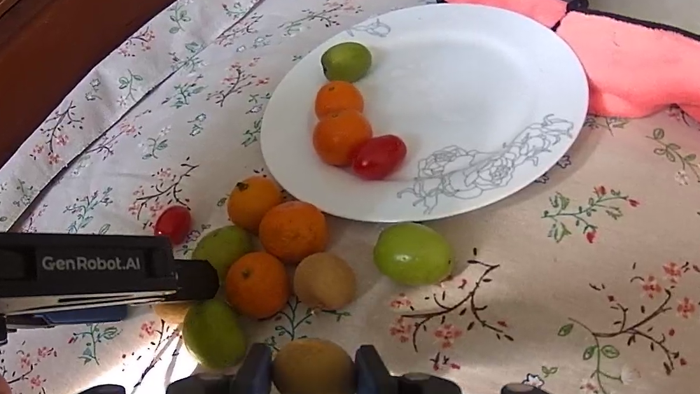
If the gripper is at the image centre, which way, left or right, must it move in the image to get away from the pink towel at (640, 67)? Return JSON. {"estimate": "left"}
Suppose a camera move to centre the pink towel at (640, 67) is too small. Which side of centre will the pink towel at (640, 67) still be on, left or right? Return JSON. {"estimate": "right"}
